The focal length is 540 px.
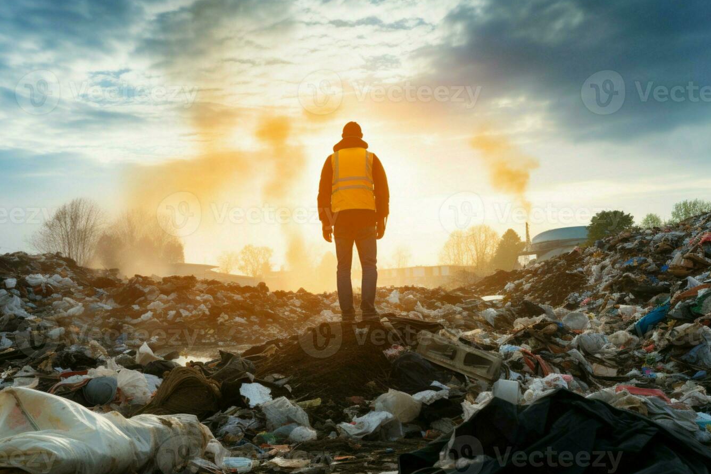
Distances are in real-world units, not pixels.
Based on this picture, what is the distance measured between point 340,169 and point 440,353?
7.01 feet

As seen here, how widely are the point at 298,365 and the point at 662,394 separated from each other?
9.90ft

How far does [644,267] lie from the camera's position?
35.4ft

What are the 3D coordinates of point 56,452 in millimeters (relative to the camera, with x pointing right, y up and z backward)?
(-1080, -778, -1947)

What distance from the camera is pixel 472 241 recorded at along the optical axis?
47072 mm

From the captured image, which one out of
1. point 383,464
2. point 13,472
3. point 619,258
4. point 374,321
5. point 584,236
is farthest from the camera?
point 584,236

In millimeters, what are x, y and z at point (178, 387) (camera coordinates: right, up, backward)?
(-1331, -1129, -4033)

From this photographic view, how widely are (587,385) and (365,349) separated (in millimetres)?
2033

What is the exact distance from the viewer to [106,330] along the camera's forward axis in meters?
9.70

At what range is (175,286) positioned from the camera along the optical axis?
44.1 ft

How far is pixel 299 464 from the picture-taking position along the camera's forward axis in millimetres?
3057

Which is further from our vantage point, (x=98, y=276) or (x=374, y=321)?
(x=98, y=276)

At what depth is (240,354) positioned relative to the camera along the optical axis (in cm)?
640

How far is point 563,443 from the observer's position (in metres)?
2.07

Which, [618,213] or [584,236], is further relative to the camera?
[584,236]

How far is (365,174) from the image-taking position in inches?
221

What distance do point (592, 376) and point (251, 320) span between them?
8.12 meters

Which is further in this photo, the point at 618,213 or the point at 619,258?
the point at 618,213

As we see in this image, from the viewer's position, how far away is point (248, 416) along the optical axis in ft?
13.0

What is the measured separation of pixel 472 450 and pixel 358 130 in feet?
14.3

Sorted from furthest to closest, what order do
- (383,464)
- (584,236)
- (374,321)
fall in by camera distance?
(584,236)
(374,321)
(383,464)

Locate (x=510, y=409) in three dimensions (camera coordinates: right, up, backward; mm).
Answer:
(633, -706, -2200)

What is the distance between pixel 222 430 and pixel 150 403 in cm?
60
